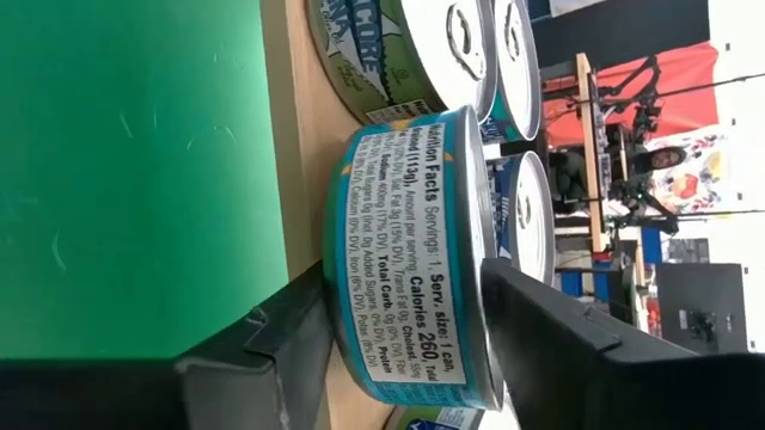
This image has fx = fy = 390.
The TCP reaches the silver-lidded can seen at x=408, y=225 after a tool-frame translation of 0.00m left, 0.02m up and 0.01m back.
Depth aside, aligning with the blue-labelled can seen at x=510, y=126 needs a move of 0.05m right and 0.03m up.
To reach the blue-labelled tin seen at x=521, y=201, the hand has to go right.
